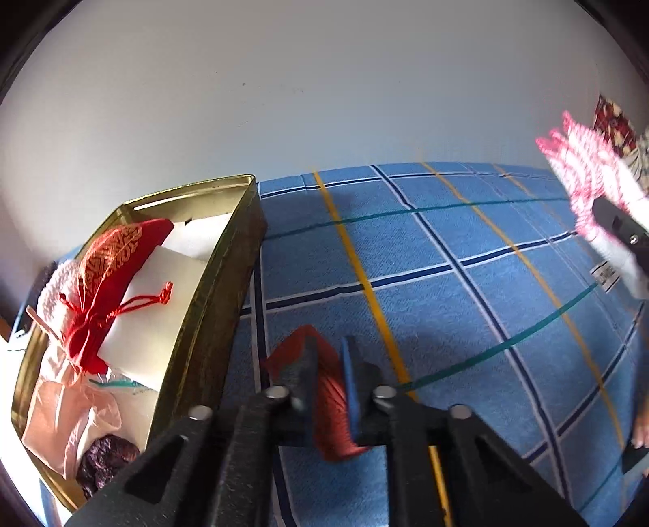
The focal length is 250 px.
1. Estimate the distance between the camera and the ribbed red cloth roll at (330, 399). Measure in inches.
4.0
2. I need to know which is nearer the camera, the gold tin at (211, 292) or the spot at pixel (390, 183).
gold tin at (211, 292)
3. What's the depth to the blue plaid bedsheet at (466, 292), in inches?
6.2
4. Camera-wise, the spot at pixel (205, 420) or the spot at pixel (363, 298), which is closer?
spot at pixel (205, 420)
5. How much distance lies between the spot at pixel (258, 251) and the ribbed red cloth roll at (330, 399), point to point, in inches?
5.2
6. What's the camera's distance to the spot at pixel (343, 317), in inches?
6.0
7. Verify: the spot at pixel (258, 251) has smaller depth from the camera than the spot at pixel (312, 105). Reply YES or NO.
YES
